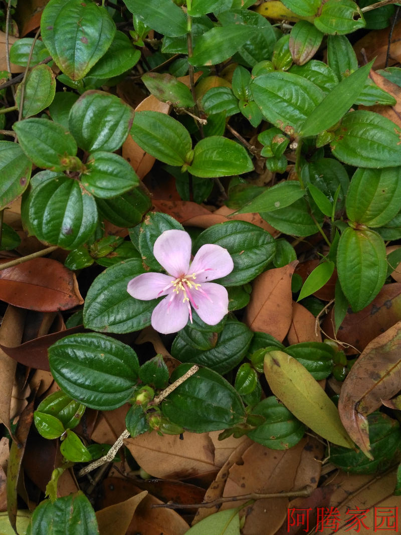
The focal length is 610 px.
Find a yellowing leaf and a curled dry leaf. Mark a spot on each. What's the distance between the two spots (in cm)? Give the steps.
Yellowing leaf: pixel (305, 397), depth ≈ 21.4 cm
Curled dry leaf: pixel (272, 302), depth ≈ 22.1 cm
Gap across the image ≈ 3.4 cm
Depth gap = 22.1 − 21.4 = 0.7 cm
Distance = √(gap across the image² + depth gap²) = √(3.4² + 0.7²) = 3.5 cm
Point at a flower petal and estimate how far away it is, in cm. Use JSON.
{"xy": [174, 251], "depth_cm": 19.8}
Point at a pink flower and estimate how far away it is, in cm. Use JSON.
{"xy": [184, 282], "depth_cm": 20.3}
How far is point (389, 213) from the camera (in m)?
0.215
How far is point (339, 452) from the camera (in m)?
0.218
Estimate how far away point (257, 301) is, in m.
0.223
